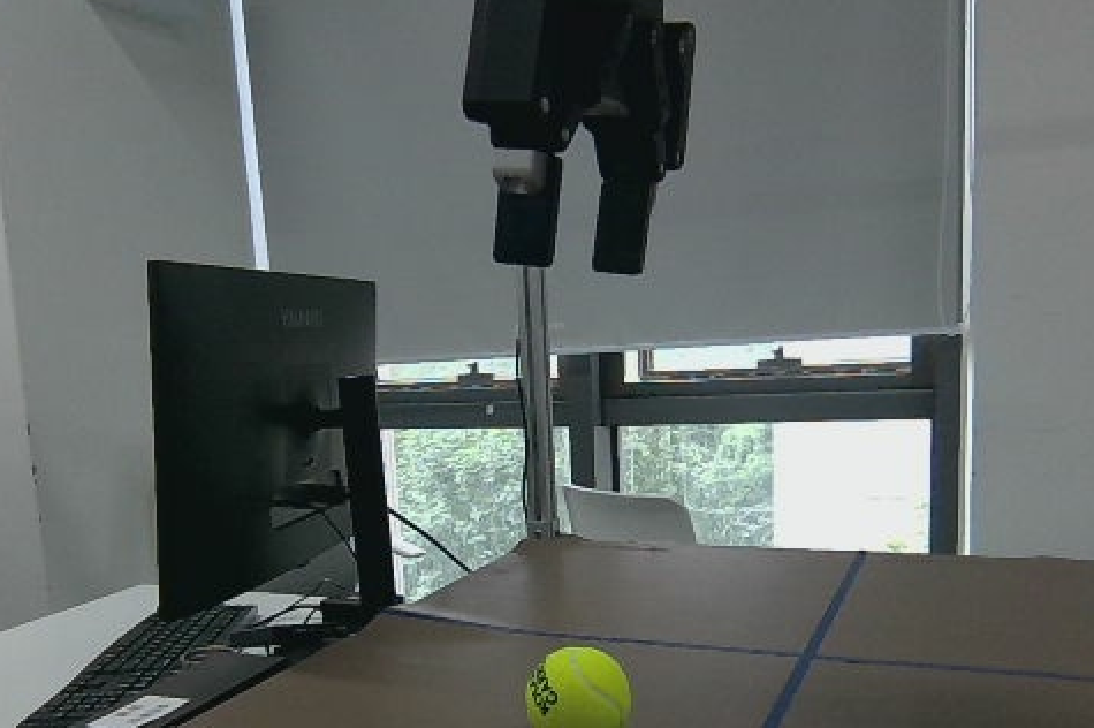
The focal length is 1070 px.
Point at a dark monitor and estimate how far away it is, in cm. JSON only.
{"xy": [272, 491], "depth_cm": 110.2}
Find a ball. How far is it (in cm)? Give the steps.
Location: (579, 694)
Endpoints: (526, 700), (629, 700)
Apparent size = 629 − 526 = 103 px
Real size ≈ 6.6 cm
Distance = focal length × real size / apparent size = 1070 × 6.6 / 103 = 68.6 cm
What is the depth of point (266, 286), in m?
1.071
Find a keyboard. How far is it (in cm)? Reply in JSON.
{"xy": [155, 648], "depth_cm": 127.2}
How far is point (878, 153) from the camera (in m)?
2.187
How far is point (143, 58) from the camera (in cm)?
243.2
